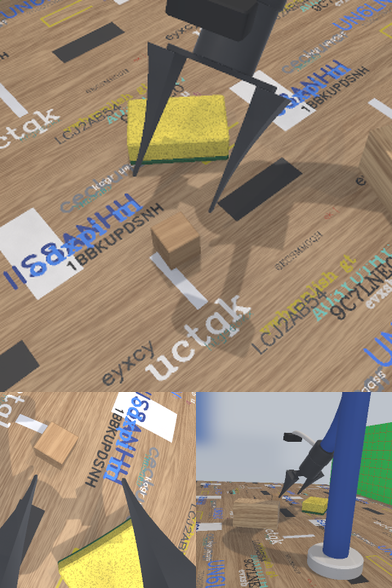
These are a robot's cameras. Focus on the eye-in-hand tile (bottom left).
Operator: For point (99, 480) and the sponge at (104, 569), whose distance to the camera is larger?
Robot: Point (99, 480)
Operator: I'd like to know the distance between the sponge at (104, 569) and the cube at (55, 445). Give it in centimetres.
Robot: 13 centimetres
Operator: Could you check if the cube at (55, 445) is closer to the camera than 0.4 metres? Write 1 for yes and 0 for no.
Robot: 1
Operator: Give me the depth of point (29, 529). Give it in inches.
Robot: 8 inches
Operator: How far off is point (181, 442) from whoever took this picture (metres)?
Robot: 0.26 metres
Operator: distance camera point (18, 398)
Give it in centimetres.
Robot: 21 centimetres
